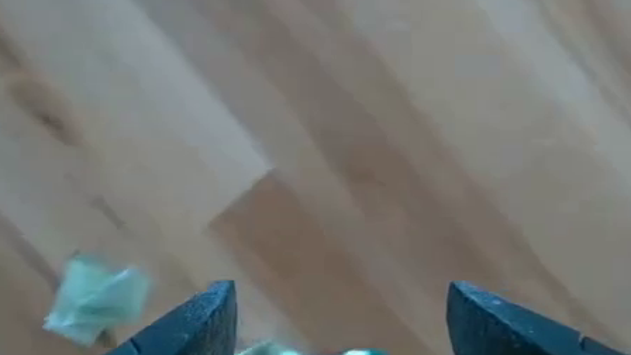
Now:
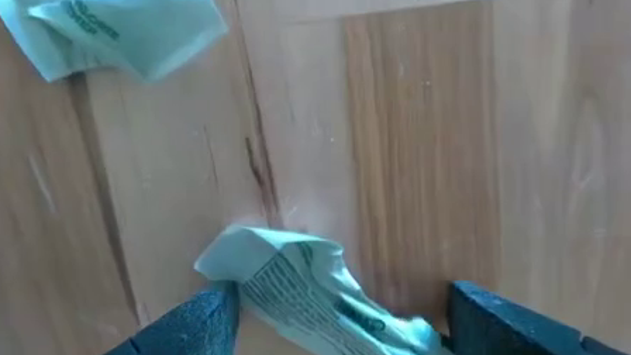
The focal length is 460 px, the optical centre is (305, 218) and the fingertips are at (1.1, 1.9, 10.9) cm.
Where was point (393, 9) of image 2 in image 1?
[231, 204]
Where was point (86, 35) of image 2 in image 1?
[93, 317]
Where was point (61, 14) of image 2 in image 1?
[78, 315]
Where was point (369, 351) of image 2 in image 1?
out of view
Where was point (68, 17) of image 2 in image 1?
[81, 314]
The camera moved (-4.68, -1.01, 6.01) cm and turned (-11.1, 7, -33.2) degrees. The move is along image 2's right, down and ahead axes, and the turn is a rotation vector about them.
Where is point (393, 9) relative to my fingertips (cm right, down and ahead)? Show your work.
Match in image 1: (231, 204)
Lens distortion: small
Corrected for the turn = (231, 204) rotated by (11.1, -7, 33.2) degrees = (219, 59)
Disparity in x = 219 − 393 = -174 px
Pixels from centre = 219 − 305 = -86 px
Depth = (focal length × move right − pixels from centre × move ahead) / disparity = (460 × (-4.68) − (-86) × 6.01) / (-174) = (-2152.8 − (-516.86)) / (-174) = -1635.94 / (-174) = 9.4 cm
Right of the camera = (x − centre x) × depth / focal length = (393 − 305) × 9.4 / 460 = 1.8 cm
Down from the camera = (y − centre y) × depth / focal length = (9 − 218) × 9.4 / 460 = -4.3 cm
From the fingertips = (right, down, depth) − fingertips = (1.8, -4.3, 9.4) − (1.1, 1.9, 10.9) = (0.7, -6.2, -1.5) cm
If I closed now, would that point be between the fingertips? no
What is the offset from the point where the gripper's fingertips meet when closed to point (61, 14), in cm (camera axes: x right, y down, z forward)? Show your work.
Match in image 1: (78, 315)
Lens distortion: small
Corrected for the turn = (78, 315) rotated by (11.1, -7, 33.2) degrees = (12, 66)
Disparity in y = 66 − 14 = 52 px
Pixels from centre = 66 − 218 = -152 px
Depth = (focal length × move down − pixels from centre × move ahead) / disparity = (460 × (-1.01) − (-152) × 6.01) / 52 = (-464.6 − (-913.52)) / 52 = 448.92 / 52 = 8.6 cm
Right of the camera = (x − centre x) × depth / focal length = (61 − 305) × 8.6 / 460 = -4.6 cm
Down from the camera = (y − centre y) × depth / focal length = (14 − 218) × 8.6 / 460 = -3.8 cm
From the fingertips = (right, down, depth) − fingertips = (-4.6, -3.8, 8.6) − (1.1, 1.9, 10.9) = (-5.7, -5.7, -2.3) cm
If I closed now, would that point be between the fingertips? no
